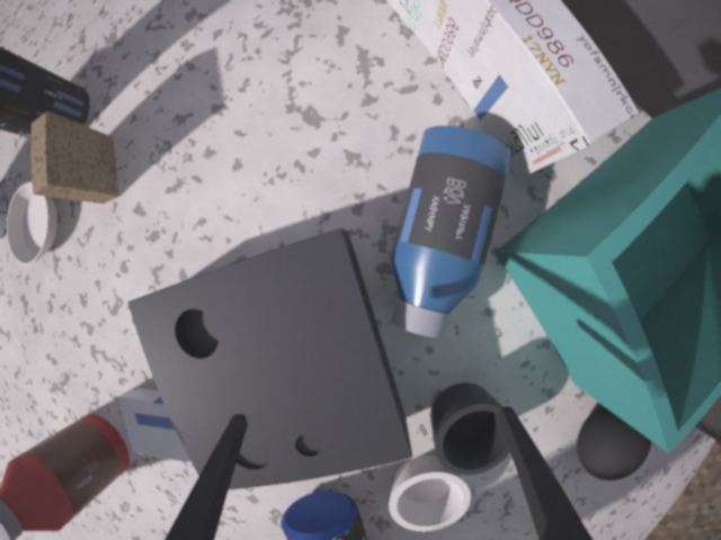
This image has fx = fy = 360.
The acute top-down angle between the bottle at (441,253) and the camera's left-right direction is 75 deg.
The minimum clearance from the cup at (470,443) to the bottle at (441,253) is 4 cm.
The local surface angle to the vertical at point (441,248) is 80 deg.
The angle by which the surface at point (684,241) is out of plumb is 90 deg.
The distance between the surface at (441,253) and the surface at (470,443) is 13 cm.
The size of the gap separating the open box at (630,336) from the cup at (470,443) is 5 cm.
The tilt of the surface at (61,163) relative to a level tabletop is 90 deg.
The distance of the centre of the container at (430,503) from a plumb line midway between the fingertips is 11 cm.
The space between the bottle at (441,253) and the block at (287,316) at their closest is 1 cm.
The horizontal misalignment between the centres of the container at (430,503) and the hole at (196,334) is 18 cm.
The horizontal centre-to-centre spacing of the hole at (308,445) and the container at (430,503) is 9 cm.
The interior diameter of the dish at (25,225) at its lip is 7 cm.
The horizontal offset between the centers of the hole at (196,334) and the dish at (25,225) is 20 cm.
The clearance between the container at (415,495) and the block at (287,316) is 3 cm.
